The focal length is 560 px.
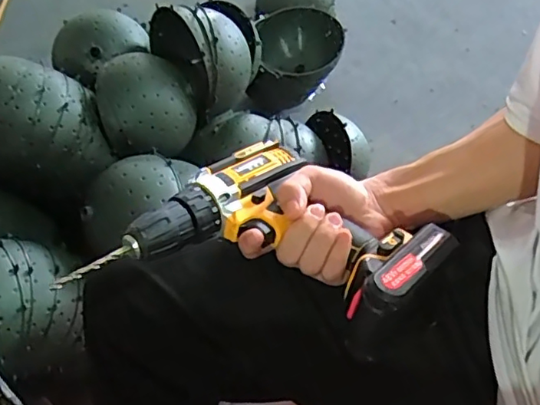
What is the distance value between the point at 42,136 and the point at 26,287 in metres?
0.27

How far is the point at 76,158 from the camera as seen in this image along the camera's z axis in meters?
0.97

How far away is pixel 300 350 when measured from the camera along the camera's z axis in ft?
1.58

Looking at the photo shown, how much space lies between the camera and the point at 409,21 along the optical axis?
1.61 metres

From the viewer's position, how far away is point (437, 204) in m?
0.49

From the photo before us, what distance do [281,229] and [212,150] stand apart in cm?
65.6

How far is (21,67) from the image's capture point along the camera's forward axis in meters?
0.95

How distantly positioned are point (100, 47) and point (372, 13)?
0.84 meters

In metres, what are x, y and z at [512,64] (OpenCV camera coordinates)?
(0.641, -0.365, 1.485)

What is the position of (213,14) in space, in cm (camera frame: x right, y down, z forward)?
(-10.6, -35.4, 105.3)

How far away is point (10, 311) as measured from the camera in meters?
0.78

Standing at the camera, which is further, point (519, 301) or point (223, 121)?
point (223, 121)

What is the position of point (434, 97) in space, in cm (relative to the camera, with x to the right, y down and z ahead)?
(43.2, -27.5, 147.3)

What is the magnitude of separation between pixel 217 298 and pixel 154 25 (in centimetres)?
75.7

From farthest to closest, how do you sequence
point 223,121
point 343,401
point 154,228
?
point 223,121 > point 343,401 > point 154,228

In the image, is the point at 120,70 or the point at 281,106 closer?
the point at 120,70

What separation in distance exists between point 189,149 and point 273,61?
0.44 meters

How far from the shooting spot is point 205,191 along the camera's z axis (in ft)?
1.50

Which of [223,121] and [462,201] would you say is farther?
[223,121]

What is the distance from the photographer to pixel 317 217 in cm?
45.4

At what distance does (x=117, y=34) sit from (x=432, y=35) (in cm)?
90.3

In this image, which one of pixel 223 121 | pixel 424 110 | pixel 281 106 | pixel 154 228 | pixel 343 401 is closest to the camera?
pixel 154 228

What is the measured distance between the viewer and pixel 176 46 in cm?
116.4
